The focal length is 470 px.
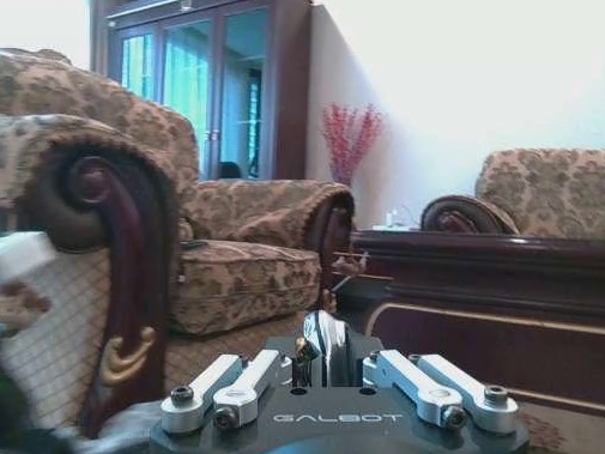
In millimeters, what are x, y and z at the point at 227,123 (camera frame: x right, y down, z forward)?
(-493, -674, 3086)

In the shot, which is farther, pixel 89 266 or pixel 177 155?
pixel 177 155

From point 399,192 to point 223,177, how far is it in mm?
1135

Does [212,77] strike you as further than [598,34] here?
Yes

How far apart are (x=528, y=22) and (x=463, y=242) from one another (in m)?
2.48

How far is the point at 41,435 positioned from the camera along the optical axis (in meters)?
0.32

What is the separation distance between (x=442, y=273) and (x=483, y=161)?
2214 millimetres

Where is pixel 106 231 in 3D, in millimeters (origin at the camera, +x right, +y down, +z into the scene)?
(-332, 8, 788)

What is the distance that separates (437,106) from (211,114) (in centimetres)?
142.4

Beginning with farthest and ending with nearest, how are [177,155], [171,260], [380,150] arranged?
[380,150] → [177,155] → [171,260]

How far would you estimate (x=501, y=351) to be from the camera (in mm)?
607

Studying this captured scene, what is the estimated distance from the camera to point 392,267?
66.7 cm

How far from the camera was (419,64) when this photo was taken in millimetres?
2840

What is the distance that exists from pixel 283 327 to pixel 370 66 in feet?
7.23

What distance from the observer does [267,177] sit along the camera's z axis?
9.387 feet

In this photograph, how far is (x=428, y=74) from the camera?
110.77 inches

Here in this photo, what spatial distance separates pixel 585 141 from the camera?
7.923 ft

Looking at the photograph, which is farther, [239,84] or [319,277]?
[239,84]

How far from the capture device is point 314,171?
10.364ft

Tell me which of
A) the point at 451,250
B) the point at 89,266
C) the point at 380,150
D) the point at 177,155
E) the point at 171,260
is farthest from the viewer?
the point at 380,150

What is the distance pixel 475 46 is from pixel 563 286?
8.164 feet

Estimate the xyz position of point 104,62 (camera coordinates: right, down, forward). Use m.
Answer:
(-1.525, -1.269, 3.623)

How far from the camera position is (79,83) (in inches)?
56.52
